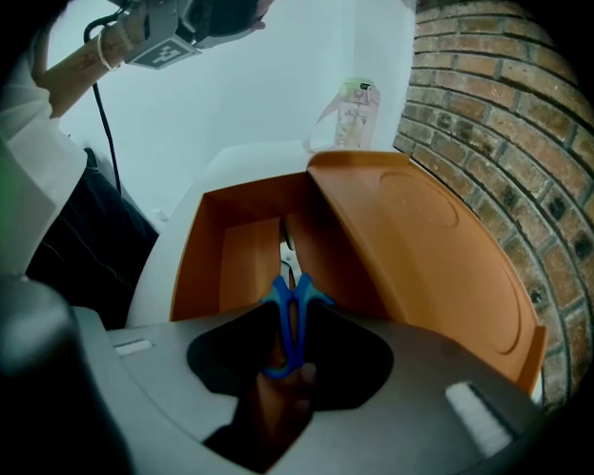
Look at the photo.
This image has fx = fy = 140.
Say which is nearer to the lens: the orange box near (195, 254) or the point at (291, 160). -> the orange box near (195, 254)
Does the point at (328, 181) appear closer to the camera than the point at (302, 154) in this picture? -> yes
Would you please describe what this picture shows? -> A gripper is positioned at a pair of scissors over a box with its lid off to one side, on a white surface beside a brick wall, with a person's arm holding a grey device in the background.
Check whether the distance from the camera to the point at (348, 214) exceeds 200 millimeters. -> no
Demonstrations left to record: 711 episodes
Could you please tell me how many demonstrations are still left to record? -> 711 episodes
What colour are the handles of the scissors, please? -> Blue
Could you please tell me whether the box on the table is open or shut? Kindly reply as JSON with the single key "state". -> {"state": "open"}
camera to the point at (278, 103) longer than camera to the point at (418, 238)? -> yes
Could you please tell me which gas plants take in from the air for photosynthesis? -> Carbon dioxide
